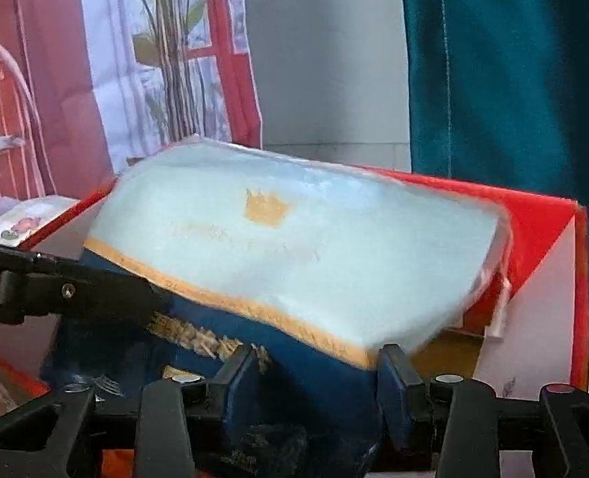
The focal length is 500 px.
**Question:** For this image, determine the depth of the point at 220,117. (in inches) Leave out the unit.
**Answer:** 38

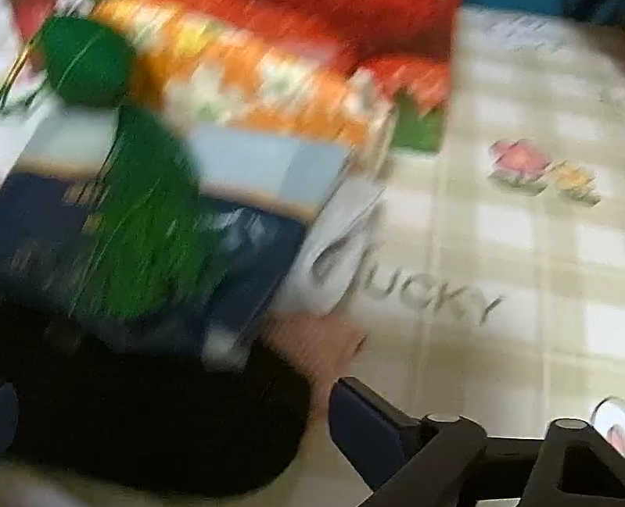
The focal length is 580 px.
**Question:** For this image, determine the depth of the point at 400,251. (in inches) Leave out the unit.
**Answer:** 13

